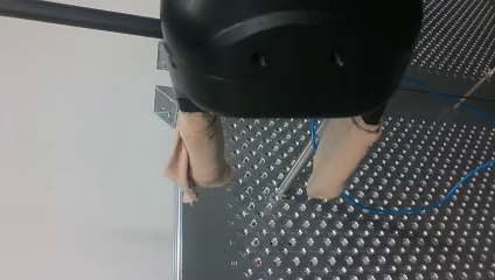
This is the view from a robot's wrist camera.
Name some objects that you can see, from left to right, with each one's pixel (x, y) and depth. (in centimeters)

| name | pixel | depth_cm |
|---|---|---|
| metal rod | [100, 15] | 53.7 |
| metal rod | [178, 244] | 33.9 |
| metal rod | [300, 162] | 35.3 |

